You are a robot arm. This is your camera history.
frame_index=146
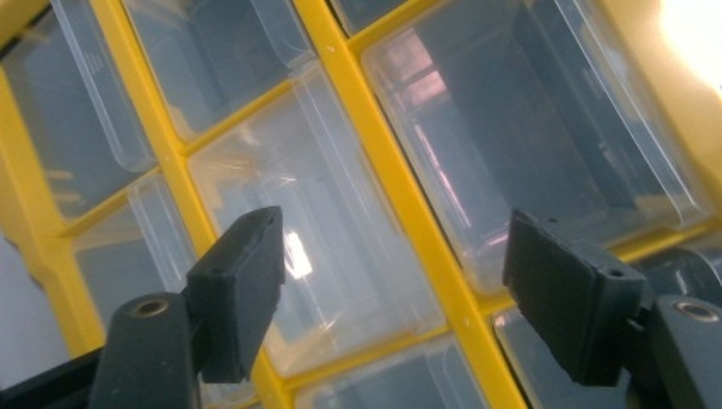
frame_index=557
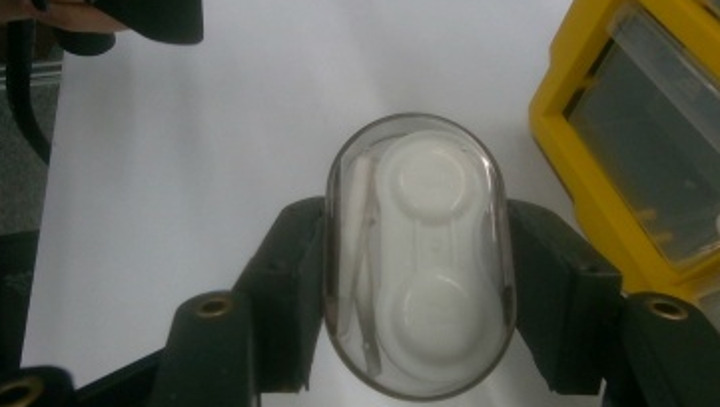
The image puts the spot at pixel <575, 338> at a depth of 7.0 centimeters.
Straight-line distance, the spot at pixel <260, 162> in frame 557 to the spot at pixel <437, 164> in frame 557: 19.5 centimeters.
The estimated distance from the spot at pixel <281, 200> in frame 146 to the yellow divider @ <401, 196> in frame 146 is 5.8 centimeters.
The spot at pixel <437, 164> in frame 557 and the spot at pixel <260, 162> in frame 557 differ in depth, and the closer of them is the spot at pixel <437, 164> in frame 557.
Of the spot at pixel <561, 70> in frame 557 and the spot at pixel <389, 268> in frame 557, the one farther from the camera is the spot at pixel <561, 70> in frame 557.
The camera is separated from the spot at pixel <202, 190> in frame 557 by 25.0 centimeters.
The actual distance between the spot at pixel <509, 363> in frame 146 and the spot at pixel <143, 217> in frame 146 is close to 17.5 centimeters.
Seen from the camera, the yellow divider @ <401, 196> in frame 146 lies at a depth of 14.8 centimeters.
